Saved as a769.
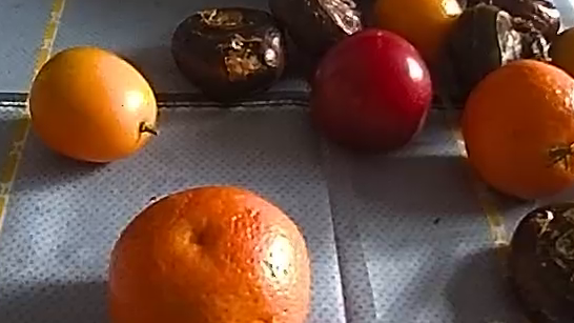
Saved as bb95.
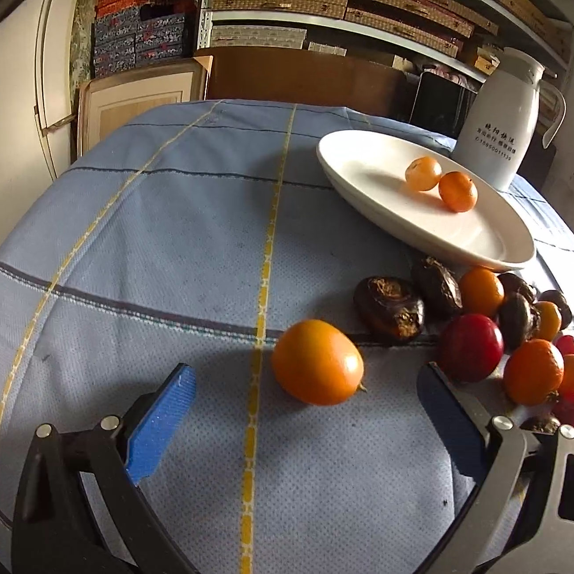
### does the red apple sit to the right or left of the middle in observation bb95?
right

